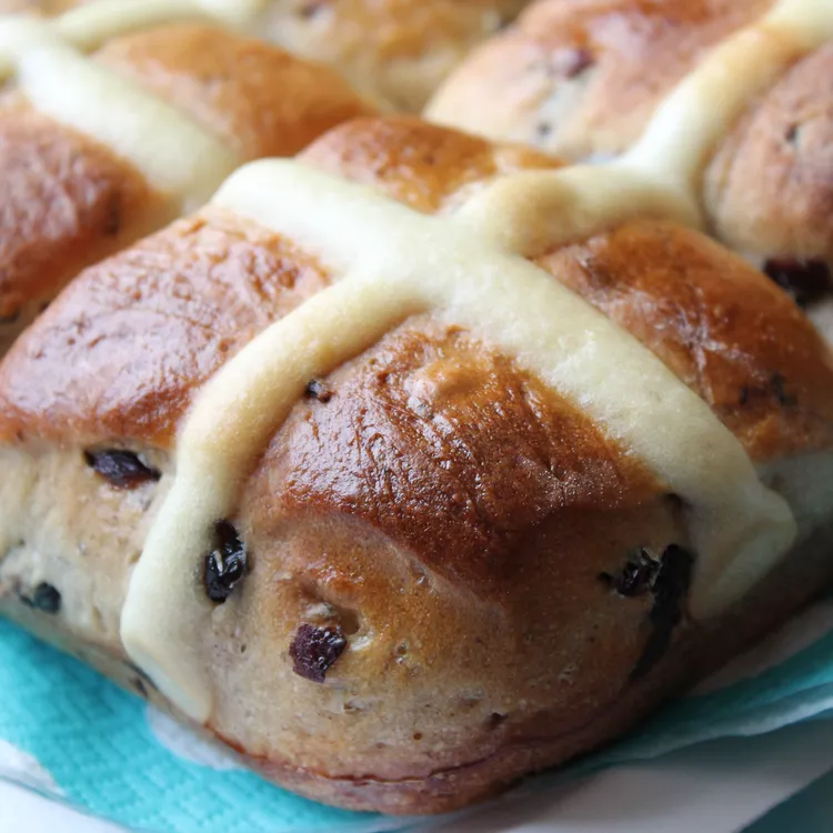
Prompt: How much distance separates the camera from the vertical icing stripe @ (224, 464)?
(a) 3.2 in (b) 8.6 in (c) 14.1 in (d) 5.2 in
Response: (d)

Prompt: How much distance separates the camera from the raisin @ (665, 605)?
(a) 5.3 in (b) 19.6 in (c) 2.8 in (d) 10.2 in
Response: (a)

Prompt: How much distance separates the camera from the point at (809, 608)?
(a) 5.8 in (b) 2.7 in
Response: (a)

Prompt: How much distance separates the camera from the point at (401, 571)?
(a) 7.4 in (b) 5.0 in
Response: (b)

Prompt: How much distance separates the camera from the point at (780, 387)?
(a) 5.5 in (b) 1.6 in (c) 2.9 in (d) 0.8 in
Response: (a)

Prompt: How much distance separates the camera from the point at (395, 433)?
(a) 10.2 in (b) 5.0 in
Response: (b)

